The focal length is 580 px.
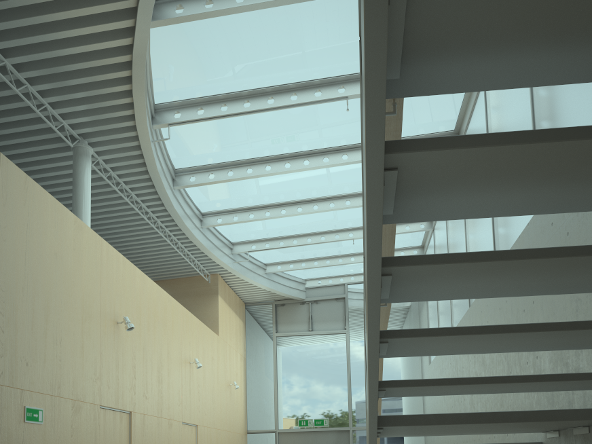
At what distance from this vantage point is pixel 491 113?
7.38 m

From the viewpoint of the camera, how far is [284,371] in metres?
15.1

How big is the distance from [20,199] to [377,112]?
506cm

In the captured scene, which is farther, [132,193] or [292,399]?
[292,399]

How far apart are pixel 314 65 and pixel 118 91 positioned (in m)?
2.31

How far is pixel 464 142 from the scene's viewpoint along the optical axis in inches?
66.9

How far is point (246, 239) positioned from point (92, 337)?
250 inches

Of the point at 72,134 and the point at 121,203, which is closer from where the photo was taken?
the point at 72,134

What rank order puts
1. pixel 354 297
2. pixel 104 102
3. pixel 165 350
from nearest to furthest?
pixel 104 102 < pixel 165 350 < pixel 354 297

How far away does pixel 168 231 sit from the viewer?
10.7 m

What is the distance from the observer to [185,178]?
979cm

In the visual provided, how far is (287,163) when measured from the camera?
9907mm

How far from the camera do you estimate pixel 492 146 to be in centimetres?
169

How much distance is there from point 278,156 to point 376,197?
26.1 feet

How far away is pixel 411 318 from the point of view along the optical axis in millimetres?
15319

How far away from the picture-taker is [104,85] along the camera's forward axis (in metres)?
6.90

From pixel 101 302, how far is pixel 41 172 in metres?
2.30

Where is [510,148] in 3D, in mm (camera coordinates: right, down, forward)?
(587, -191, 1696)

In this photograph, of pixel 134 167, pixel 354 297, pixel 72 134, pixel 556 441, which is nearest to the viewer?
pixel 556 441

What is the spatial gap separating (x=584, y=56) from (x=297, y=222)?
34.7 feet

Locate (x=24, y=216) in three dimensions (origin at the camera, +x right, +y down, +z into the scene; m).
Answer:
(-2.56, -0.03, 5.78)

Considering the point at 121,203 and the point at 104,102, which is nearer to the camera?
the point at 104,102

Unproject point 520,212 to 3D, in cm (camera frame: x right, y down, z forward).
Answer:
(77, -3, 208)
